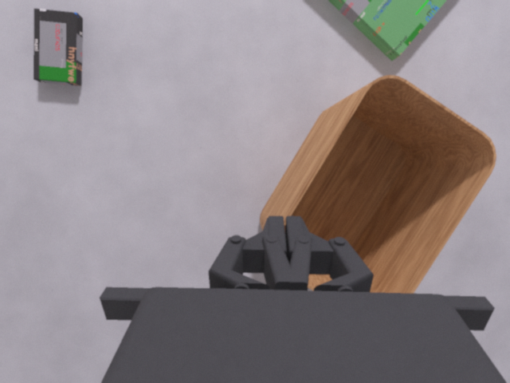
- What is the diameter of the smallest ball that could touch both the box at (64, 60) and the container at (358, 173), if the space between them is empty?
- ~18.9 cm
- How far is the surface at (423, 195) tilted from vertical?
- ~0°
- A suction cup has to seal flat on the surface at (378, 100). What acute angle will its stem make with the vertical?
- ~90°
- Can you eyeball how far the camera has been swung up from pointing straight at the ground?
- ~6°
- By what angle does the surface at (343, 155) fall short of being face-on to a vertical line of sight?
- ~0°
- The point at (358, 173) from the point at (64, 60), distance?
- ~26.8 cm
